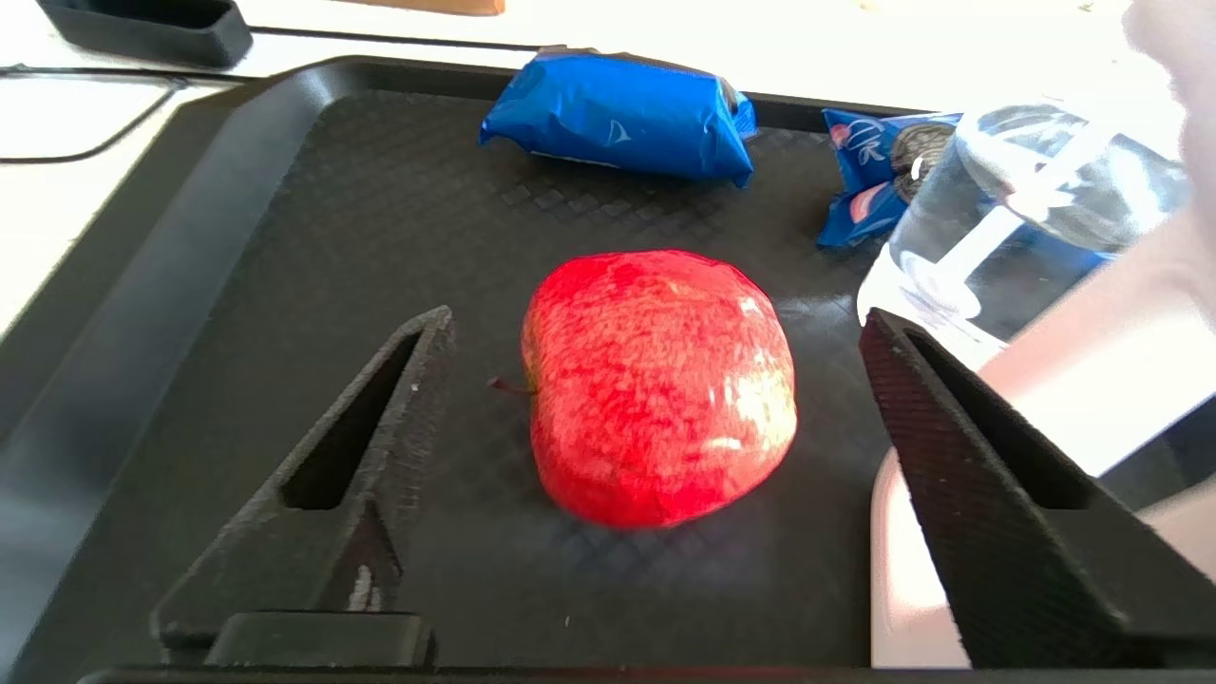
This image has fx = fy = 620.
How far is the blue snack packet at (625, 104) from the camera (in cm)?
27.9
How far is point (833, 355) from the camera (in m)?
0.25
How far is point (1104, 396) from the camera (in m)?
0.14
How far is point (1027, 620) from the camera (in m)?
0.08
